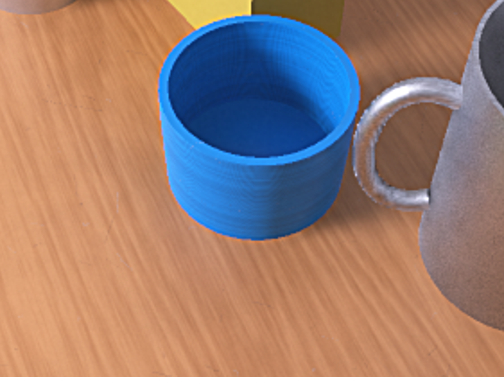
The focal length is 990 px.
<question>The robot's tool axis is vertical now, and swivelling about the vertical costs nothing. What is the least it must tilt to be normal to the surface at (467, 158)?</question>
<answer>90 deg</answer>
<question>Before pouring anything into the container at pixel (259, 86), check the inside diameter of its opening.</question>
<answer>83 millimeters</answer>
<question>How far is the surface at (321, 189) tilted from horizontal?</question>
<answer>88 deg</answer>
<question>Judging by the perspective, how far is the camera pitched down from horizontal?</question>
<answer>53 deg</answer>
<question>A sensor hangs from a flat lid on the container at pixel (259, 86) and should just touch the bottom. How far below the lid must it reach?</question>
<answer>53 millimeters</answer>
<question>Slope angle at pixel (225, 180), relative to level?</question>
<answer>89 deg</answer>
